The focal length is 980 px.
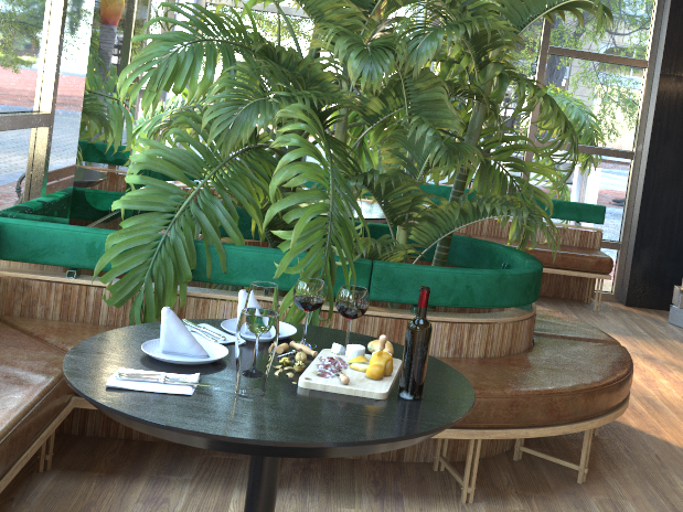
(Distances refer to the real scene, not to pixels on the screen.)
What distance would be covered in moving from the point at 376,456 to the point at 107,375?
1916 millimetres

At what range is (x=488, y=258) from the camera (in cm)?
512

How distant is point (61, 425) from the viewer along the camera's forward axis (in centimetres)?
425

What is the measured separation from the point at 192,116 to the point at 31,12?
0.75m

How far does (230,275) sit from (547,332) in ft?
5.54

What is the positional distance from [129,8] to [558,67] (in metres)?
4.61

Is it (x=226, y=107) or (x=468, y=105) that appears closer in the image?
(x=226, y=107)

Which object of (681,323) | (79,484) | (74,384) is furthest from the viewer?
(681,323)

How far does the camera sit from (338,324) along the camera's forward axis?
4174 millimetres

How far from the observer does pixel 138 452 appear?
13.5ft

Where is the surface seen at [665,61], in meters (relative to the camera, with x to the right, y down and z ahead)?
(2.76, -1.66, 8.02)

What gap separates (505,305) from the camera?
4.30 meters

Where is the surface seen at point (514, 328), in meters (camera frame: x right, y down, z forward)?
(0.78, 0.33, 4.38)

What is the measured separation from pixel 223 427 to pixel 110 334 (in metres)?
0.78

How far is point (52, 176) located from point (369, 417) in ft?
7.35

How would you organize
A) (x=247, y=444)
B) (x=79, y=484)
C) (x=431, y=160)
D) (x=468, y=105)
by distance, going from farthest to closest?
(x=468, y=105) > (x=431, y=160) > (x=79, y=484) > (x=247, y=444)

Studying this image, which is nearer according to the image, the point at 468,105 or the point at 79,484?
the point at 79,484

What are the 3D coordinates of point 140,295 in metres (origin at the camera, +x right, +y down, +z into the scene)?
(-0.77, 0.14, 3.97)

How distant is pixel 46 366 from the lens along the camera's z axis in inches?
139

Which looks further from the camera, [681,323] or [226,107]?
[681,323]

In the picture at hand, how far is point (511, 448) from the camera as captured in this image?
4.58 m

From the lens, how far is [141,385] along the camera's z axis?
99.2 inches

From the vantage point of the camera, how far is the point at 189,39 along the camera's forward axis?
4231mm
